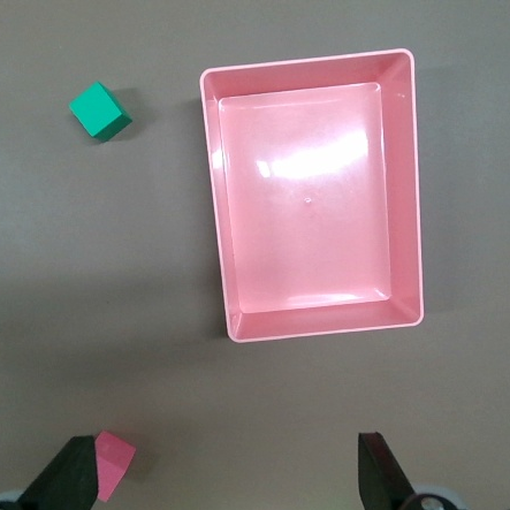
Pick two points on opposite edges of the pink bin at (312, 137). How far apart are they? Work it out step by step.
Actual size: about 31.9 cm
Opposite edges: (306, 60), (334, 331)
Apparent size = sqrt((334 - 306)^2 + (331 - 60)^2) = 272 px
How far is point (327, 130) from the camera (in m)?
0.596
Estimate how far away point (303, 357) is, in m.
0.655
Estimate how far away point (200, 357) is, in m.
0.657
